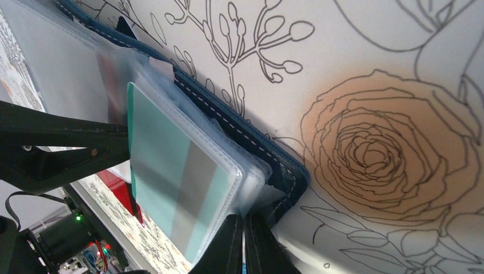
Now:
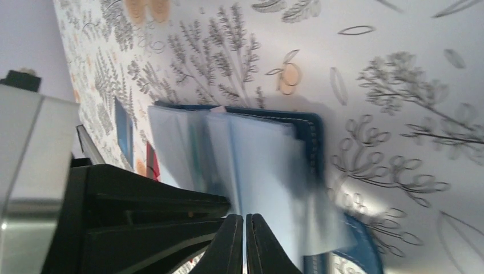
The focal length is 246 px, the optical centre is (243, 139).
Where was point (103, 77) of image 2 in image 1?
[8, 44]
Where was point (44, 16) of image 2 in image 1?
out of view
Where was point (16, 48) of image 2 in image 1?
out of view
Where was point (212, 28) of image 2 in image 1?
out of view
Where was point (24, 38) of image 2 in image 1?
out of view
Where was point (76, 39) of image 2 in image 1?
out of view
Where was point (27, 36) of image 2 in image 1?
out of view
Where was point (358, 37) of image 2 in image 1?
out of view
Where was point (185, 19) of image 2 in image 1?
out of view
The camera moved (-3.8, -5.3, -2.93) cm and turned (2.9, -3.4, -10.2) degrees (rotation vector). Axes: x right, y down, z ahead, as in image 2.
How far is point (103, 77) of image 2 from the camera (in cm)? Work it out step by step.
Same point in image 1: (8, 44)
Lens distortion: small
With the camera's turn undone = (8, 44) rotated by (-2.9, 3.4, 10.2) degrees = (56, 27)
Parallax in y = 27 − 77 = -50 px
Pixels from centre = 27 − 139 = -112 px
Depth = (focal length × move down − pixels from centre × move ahead) / parallax = (246 × (-5.3) − (-112) × (-2.93)) / (-50) = (-1303.8 − 328.16) / (-50) = -1631.96 / (-50) = 32.6 cm
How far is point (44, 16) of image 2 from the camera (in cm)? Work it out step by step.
Same point in image 1: out of view, so can't triangulate
Estimated depth ≈ 44.7 cm
